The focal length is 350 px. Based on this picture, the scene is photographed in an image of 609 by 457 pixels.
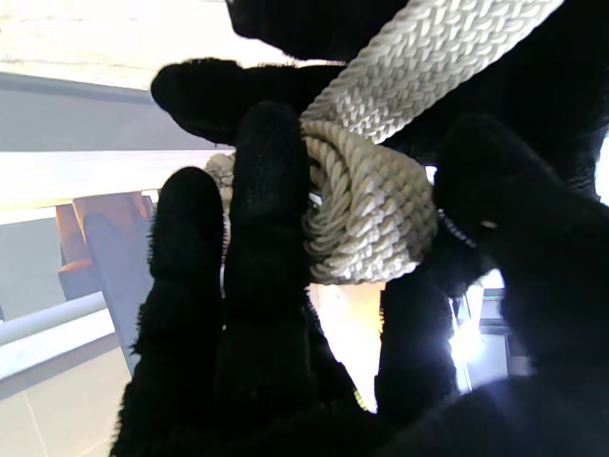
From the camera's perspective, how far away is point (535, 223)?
0.195 feet

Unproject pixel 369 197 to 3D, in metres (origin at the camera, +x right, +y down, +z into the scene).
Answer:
(0.016, -0.008, 0.083)

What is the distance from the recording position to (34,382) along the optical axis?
31.5 cm

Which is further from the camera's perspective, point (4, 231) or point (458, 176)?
point (4, 231)

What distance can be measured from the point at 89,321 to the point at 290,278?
1.183ft

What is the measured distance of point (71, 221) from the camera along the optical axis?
0.369 meters

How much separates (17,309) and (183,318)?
0.321 m

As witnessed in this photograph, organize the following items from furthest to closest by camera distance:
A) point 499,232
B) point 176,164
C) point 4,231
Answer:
point 176,164 → point 4,231 → point 499,232

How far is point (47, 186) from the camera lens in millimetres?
361

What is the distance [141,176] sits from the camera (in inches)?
17.29

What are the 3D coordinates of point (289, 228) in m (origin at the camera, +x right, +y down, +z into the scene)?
(-0.003, 0.000, 0.081)

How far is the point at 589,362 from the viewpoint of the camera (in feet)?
0.164

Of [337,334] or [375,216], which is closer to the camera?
[375,216]

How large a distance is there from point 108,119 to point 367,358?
63.8 centimetres

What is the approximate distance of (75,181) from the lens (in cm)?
38.2

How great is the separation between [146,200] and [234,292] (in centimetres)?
40.3

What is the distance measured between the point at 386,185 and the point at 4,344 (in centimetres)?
37.4

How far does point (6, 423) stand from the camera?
0.964ft

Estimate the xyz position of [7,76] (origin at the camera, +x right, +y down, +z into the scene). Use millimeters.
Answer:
(-300, -154, 356)

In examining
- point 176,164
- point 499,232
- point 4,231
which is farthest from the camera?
point 176,164

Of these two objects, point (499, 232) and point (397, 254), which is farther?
point (397, 254)

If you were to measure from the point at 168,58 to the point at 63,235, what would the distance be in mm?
220

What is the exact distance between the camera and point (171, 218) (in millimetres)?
95
